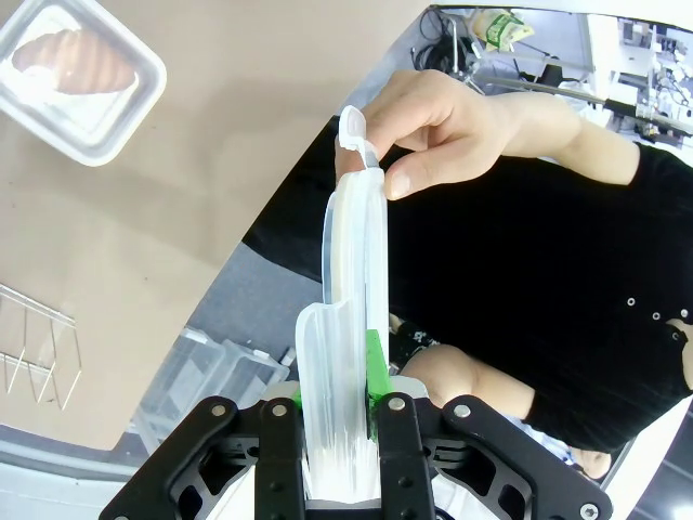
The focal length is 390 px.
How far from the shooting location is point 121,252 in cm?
44.3

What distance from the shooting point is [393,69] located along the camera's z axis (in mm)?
1751

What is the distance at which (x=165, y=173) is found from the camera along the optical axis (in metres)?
0.447

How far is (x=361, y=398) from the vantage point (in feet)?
0.404

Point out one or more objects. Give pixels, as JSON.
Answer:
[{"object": "loose translucent lid", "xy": [352, 314]}]

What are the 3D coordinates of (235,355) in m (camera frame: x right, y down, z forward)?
(-0.518, 0.405, 1.749)

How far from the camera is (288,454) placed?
8.8 centimetres

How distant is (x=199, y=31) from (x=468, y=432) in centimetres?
49.4

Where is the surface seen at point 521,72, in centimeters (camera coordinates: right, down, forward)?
(115.3, -130.2, 221.7)

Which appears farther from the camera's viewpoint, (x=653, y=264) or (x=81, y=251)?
(x=81, y=251)

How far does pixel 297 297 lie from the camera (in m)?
2.005

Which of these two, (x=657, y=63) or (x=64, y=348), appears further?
(x=657, y=63)

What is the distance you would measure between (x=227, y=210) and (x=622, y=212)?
0.521 m

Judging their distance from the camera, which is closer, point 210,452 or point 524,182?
point 210,452

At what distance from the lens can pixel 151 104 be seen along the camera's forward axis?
1.150 ft

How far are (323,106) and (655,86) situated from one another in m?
2.183

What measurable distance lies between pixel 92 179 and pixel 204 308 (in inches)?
52.22

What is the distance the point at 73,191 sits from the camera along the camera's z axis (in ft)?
1.216
